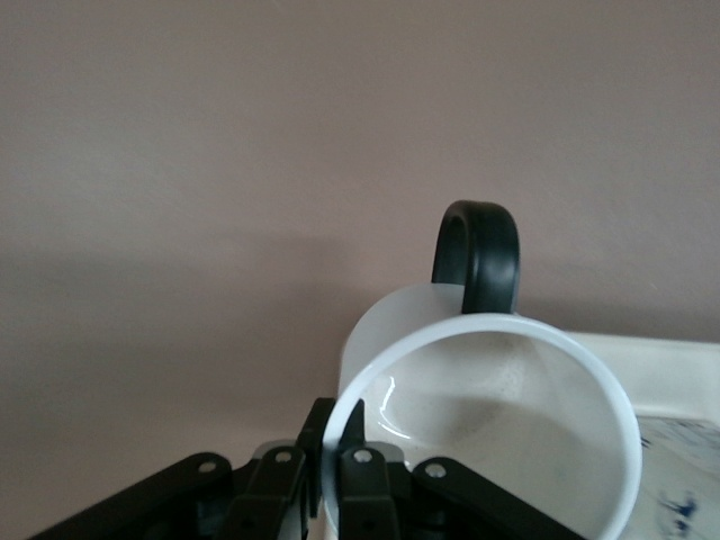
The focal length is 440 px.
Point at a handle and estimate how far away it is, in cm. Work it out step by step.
Pixel: (478, 253)
Opposite edges: (471, 313), (484, 202)
Apparent span = √((484 − 471)² + (313 − 202)²) = 112 px
Actual span ≈ 3.4 cm
Depth = focal length × actual span ÷ apparent span = 440 × 3.4 ÷ 112 = 13.4 cm
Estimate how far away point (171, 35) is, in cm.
30.1
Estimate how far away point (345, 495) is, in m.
0.099
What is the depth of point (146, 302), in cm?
31.2
